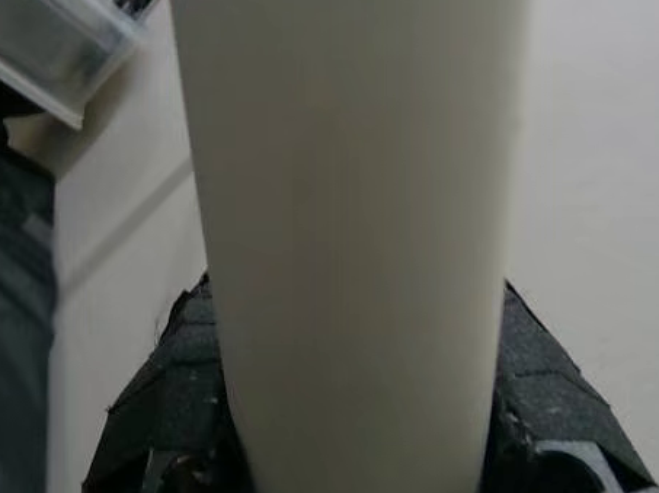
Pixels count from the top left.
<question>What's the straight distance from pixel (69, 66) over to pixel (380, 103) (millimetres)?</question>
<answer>The distance is about 912 millimetres.</answer>
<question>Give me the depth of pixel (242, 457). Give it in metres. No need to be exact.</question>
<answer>0.06 metres.</answer>
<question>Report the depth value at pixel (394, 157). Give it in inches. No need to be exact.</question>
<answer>I'd say 2 inches.</answer>
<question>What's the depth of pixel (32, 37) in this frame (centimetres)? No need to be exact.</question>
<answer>Looks like 81 centimetres.</answer>
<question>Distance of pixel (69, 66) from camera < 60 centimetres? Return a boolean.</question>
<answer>false</answer>
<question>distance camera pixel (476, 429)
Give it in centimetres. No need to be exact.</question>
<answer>Depth: 6 centimetres.</answer>
